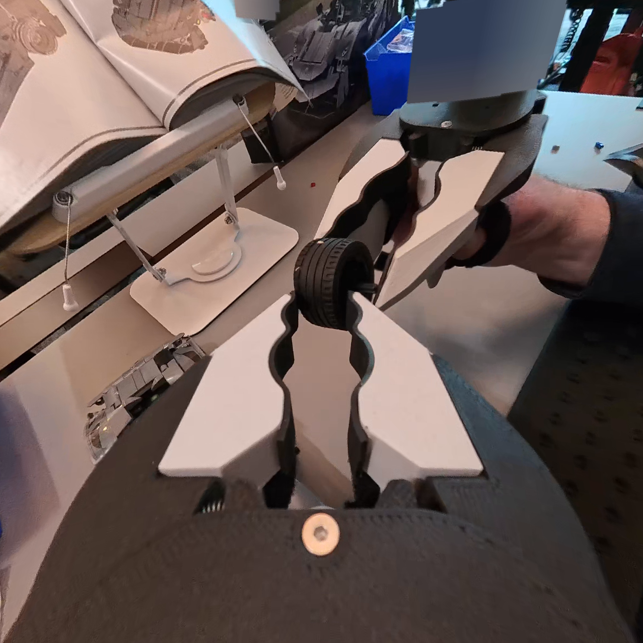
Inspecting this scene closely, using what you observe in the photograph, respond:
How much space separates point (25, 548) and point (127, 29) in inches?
18.26

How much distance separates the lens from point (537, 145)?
0.475 feet

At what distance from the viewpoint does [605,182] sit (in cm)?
39.7

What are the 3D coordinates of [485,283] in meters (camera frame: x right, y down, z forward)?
(0.187, -0.043, 0.342)

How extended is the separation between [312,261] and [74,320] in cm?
46.6

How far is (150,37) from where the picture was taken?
0.266 meters

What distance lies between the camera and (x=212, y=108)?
300 mm

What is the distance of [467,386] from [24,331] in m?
0.586

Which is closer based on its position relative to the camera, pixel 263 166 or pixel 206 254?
pixel 206 254

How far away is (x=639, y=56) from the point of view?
1357mm

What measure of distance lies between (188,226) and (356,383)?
0.410m

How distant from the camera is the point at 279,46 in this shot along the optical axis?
1.570ft

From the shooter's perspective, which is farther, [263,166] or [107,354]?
[263,166]

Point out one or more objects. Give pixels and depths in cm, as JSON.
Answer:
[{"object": "thick instruction book", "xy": [82, 85], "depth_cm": 24.6}, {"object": "small black rubber wheel", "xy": [331, 282], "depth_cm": 12.5}, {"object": "thin white metal stand", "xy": [213, 274], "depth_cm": 42.2}]

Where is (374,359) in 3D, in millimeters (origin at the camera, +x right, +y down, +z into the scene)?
(16, 12, 91)

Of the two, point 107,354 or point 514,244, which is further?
point 107,354

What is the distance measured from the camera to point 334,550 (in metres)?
0.047

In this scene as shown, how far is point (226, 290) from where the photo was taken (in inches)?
15.94
